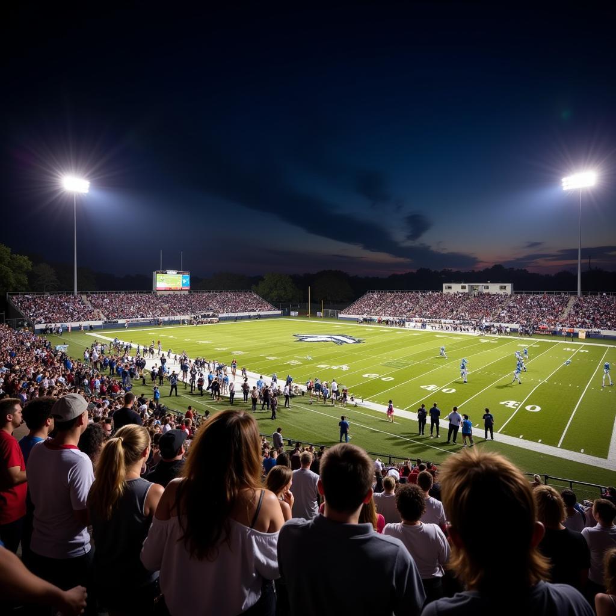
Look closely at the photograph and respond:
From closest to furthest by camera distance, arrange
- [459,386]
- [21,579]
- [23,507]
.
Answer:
[21,579] < [23,507] < [459,386]

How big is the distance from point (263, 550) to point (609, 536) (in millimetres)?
4402

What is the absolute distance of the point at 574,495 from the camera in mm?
5590

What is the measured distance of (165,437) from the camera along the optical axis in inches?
138

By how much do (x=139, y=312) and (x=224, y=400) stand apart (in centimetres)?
4482

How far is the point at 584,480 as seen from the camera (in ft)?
43.6

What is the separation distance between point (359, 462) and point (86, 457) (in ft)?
8.49

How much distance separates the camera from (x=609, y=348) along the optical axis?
3944 centimetres

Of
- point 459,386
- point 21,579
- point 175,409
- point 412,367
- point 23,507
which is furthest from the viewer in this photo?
point 412,367

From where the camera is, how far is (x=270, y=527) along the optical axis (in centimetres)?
233

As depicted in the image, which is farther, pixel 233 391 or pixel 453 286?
pixel 453 286

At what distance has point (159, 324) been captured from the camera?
60.3 metres

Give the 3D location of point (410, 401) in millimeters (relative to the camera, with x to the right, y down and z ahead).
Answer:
(5831, 5318, 22703)

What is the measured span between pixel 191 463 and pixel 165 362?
28442mm

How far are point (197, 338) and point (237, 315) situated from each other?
28.7 meters

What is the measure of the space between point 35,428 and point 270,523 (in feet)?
11.4

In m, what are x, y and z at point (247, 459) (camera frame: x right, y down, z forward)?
(-0.36, 0.91, 2.39)

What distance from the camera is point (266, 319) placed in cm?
7869

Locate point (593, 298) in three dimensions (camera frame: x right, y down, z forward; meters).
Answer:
(39.87, -1.39, 55.78)

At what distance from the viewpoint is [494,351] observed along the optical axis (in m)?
38.2

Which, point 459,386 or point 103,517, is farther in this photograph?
point 459,386

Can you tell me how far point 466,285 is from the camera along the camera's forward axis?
76125 millimetres
